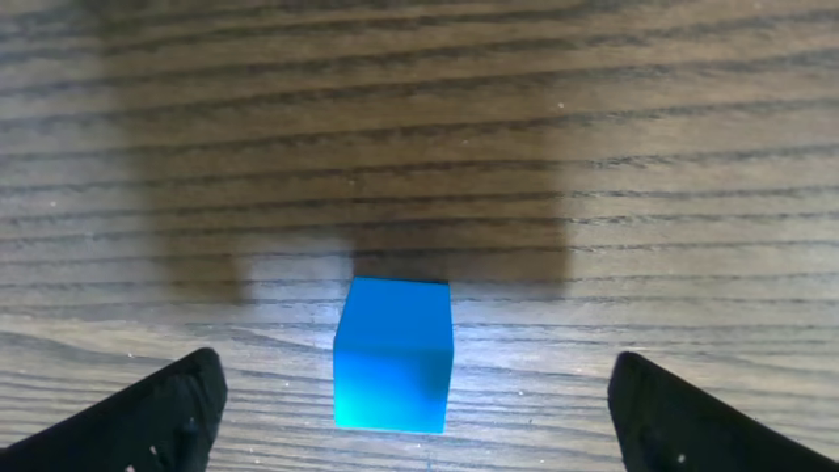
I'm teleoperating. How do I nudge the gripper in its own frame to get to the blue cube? 0.6 centimetres left, 0.9 centimetres up and 0.3 centimetres back, relative to the hand.
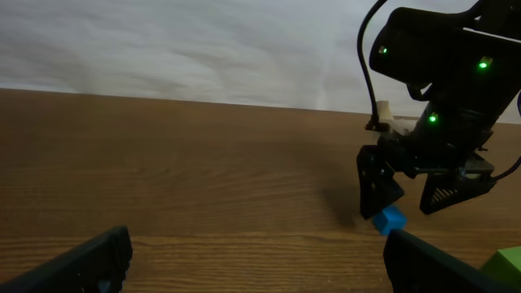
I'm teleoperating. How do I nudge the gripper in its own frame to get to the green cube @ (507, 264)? 20.2 centimetres right, 10.8 centimetres down and 9.2 centimetres forward, relative to the hand.
